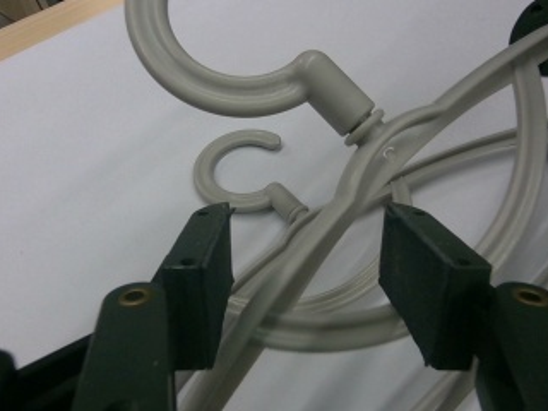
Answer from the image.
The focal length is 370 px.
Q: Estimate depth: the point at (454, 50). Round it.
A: Estimated at 30 cm.
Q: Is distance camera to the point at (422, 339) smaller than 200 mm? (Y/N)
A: Y
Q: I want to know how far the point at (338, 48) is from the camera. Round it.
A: Maybe 31 cm.
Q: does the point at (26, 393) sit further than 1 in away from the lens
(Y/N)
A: Y
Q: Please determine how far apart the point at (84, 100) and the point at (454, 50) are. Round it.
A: The distance is about 29 cm.
